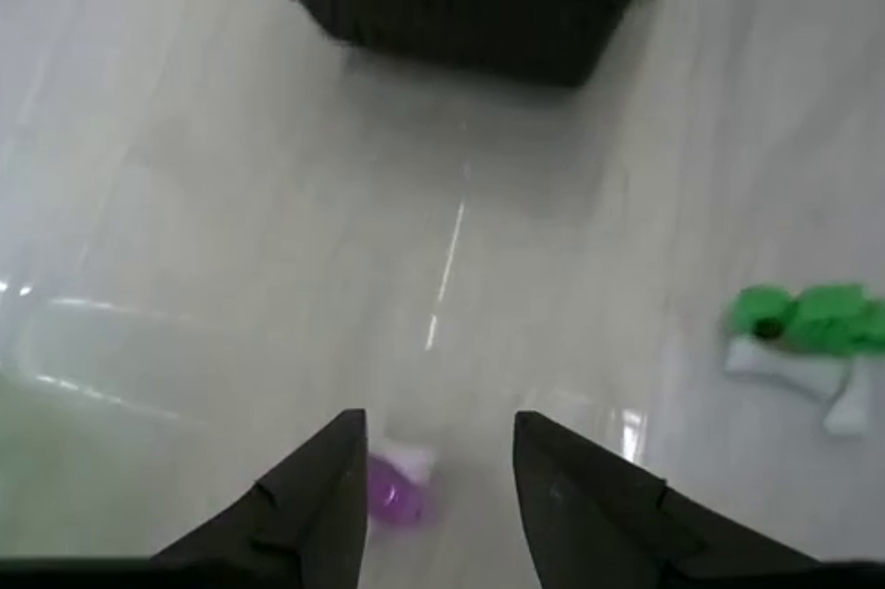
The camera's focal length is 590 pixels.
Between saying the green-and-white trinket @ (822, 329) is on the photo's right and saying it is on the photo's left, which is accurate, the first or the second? the first
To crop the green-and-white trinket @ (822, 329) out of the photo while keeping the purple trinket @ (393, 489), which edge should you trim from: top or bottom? top
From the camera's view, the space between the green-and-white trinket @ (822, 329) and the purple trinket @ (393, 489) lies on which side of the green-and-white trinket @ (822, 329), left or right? left
